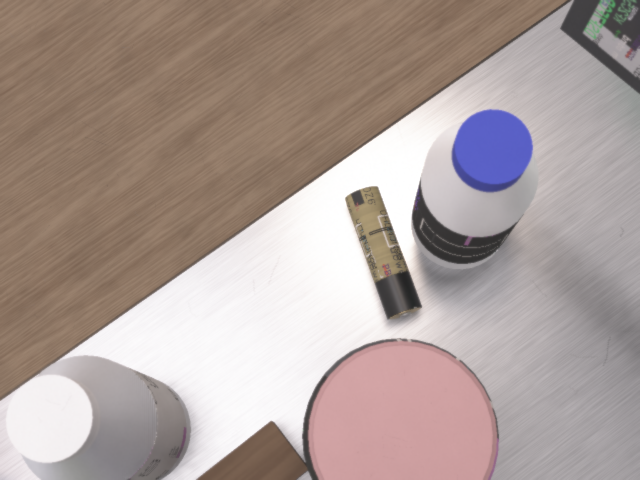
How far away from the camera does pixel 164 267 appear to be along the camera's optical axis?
1.351 metres

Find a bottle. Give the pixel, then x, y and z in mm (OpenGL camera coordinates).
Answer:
(98, 422), at (-79, -65, -375)

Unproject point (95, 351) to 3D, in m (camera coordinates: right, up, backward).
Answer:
(-0.112, -0.056, -0.527)

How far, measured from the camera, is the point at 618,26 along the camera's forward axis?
0.378 meters

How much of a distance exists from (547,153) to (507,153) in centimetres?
14.4

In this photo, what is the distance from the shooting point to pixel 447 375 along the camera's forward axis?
423 mm

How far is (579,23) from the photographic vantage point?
1.306ft

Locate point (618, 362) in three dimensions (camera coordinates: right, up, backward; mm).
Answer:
(147, -60, -520)

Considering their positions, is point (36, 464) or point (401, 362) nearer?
point (36, 464)

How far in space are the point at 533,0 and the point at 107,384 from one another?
114.2 centimetres

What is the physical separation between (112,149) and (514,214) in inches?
39.99

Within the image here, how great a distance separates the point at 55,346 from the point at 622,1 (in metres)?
1.087

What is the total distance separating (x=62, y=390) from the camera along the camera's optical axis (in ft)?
1.206

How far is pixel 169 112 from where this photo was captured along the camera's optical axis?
1393 mm

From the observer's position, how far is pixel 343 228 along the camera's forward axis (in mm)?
537

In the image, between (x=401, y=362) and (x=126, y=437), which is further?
(x=401, y=362)

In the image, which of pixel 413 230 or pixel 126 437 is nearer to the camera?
pixel 126 437

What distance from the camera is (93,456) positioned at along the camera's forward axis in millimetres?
387
